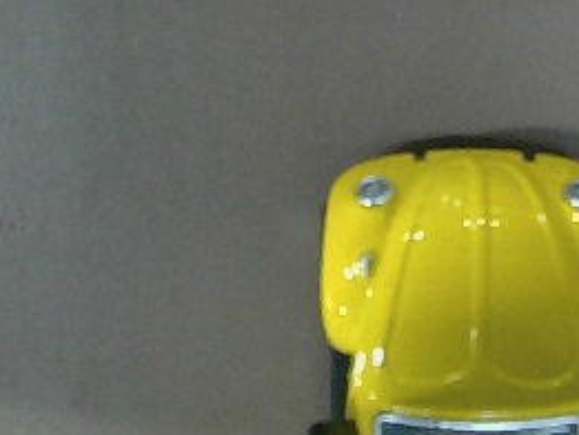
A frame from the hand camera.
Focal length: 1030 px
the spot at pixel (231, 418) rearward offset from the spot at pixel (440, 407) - 44 millimetres.
